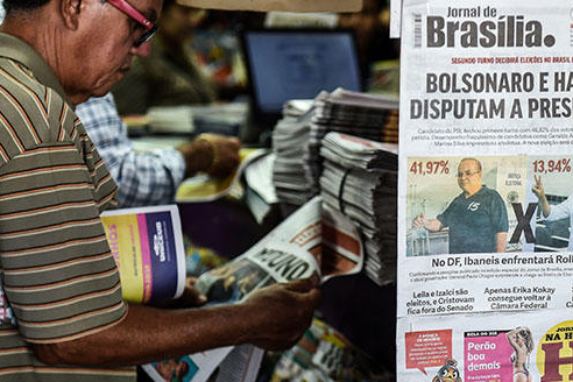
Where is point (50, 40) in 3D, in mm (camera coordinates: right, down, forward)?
(-373, -239, 1389)

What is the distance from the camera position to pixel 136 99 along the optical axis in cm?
421

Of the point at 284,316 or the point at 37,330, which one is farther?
the point at 284,316

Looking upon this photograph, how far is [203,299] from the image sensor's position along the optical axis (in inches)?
68.6

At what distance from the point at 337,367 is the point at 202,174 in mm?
914

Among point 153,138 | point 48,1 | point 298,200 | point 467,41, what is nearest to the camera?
point 467,41

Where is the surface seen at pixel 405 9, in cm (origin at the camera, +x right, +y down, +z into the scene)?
(16, -24, 114)

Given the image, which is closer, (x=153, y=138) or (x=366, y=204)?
(x=366, y=204)

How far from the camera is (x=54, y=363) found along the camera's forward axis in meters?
1.33

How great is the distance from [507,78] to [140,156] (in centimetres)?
117

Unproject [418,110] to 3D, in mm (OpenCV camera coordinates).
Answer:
(175, -107, 1157)

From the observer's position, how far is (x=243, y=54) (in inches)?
135

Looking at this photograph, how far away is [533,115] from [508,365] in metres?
0.35

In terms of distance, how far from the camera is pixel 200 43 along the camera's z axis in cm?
576

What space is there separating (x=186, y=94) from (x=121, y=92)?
325 mm

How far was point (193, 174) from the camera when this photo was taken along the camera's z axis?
7.81 feet

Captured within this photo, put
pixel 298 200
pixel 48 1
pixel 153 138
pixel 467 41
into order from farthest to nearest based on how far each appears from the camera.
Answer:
pixel 153 138 > pixel 298 200 > pixel 48 1 > pixel 467 41

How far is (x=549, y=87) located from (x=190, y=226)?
168 cm

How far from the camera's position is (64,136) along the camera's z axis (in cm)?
127

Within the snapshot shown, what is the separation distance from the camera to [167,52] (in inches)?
175

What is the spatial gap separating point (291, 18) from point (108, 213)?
255cm

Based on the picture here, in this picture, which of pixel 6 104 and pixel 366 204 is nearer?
pixel 6 104

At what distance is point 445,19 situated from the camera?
45.2 inches
